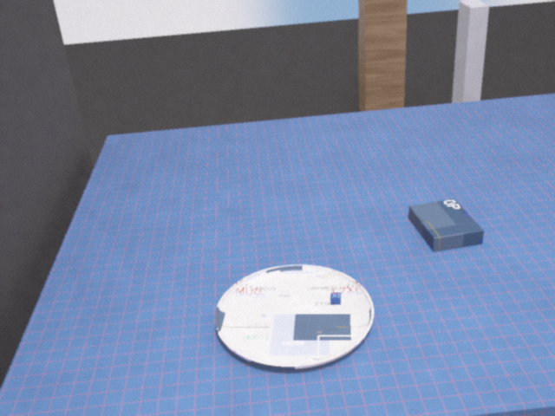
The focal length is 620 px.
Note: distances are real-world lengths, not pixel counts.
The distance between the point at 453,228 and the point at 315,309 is 20.2 cm.
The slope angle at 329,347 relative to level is 0 deg.
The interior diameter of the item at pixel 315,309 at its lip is 15.3 cm.
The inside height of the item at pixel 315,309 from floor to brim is 0.9 cm.
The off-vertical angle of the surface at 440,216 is 90 deg.
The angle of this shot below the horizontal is 29 deg.
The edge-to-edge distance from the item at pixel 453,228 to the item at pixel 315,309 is 11.3 cm.
